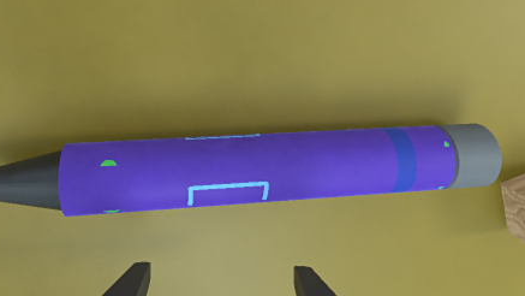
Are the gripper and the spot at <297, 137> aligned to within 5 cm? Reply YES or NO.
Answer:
YES.
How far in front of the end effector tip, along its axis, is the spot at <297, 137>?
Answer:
Roughly 0.006 m.
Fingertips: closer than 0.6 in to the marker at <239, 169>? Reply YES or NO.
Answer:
NO.
